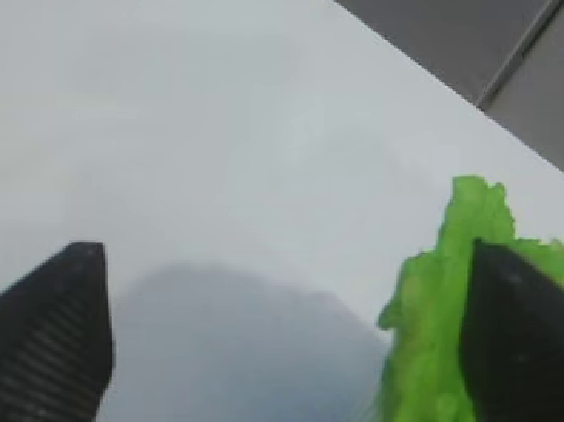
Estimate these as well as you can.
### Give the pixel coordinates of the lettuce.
435,416

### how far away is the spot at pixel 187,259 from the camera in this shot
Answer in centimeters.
26.9

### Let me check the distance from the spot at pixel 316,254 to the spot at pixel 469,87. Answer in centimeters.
48.1

